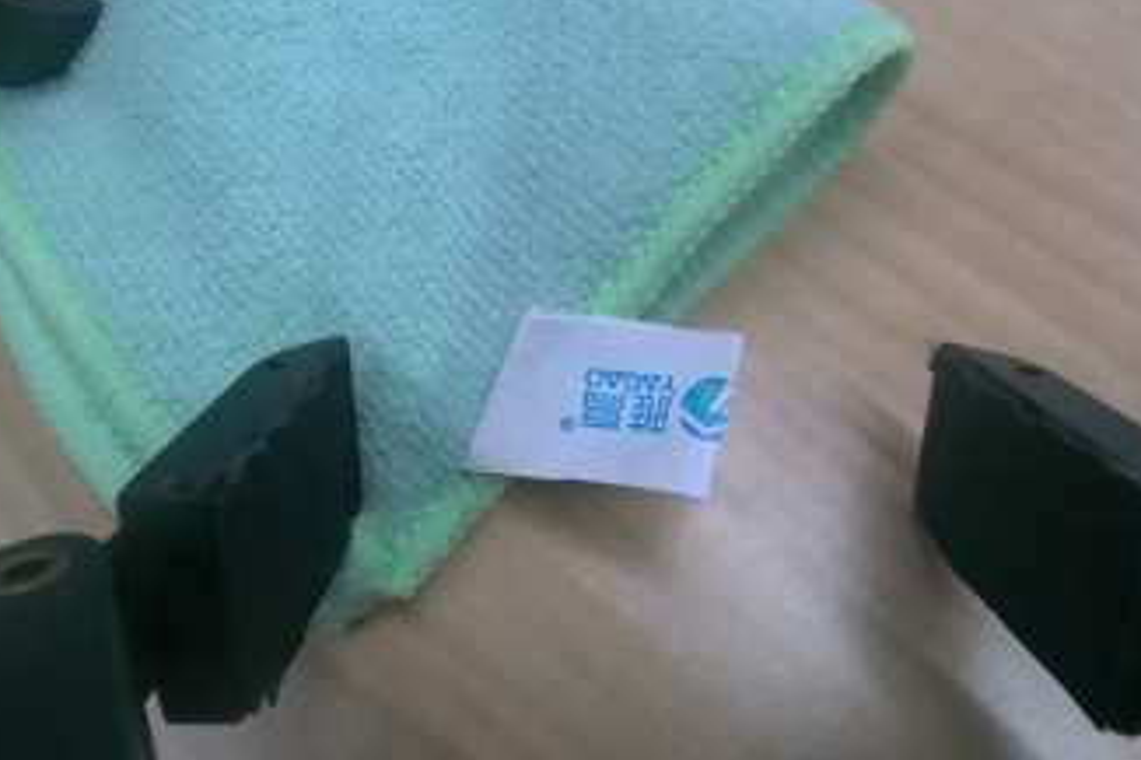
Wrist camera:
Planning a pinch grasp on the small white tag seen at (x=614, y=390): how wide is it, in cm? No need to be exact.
3
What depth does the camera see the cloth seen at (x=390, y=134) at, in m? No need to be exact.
0.10
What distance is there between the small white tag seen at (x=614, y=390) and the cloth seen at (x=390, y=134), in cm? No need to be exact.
5
